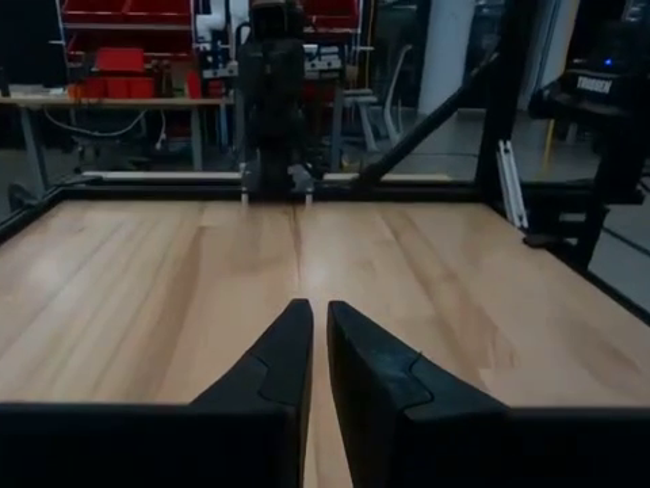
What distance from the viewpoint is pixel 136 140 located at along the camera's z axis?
3.478m

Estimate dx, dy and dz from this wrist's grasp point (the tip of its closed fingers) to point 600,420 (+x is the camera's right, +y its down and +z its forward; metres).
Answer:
(0.022, -0.006, -0.072)

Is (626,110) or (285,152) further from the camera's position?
(626,110)

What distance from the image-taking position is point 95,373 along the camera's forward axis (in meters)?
0.335

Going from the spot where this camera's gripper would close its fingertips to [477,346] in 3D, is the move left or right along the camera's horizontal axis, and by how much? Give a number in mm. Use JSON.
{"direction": "right", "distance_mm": 135}

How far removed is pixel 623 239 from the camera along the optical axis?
2.913m

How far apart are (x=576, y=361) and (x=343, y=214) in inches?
15.44

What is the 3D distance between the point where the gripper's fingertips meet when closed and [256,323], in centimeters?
31.6

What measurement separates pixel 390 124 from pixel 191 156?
1.657 m

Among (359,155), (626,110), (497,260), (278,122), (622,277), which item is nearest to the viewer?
(497,260)

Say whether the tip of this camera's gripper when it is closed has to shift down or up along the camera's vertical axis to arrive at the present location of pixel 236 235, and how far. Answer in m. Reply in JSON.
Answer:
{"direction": "up", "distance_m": 0.032}

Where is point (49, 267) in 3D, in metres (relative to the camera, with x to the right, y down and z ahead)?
(-0.324, 0.028, 0.487)

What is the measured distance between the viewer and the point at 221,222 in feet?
2.121

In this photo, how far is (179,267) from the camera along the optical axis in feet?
1.659

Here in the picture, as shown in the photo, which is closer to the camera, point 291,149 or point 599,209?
point 291,149

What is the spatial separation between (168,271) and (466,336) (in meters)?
0.327

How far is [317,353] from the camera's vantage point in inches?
14.92

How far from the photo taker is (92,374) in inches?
13.11

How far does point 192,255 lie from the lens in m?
0.539

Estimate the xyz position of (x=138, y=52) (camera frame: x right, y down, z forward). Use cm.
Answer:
(-128.7, -132.4, 292.3)

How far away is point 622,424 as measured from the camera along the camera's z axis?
0.038 m

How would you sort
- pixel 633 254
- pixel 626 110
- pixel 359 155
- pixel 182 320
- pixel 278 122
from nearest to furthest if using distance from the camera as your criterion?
1. pixel 182 320
2. pixel 278 122
3. pixel 626 110
4. pixel 633 254
5. pixel 359 155

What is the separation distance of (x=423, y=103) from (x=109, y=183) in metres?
4.869

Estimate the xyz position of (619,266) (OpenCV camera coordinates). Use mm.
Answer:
(1673, 129, 2636)

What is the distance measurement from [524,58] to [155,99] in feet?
9.017

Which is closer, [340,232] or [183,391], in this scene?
[183,391]

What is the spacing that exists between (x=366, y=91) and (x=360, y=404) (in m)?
3.520
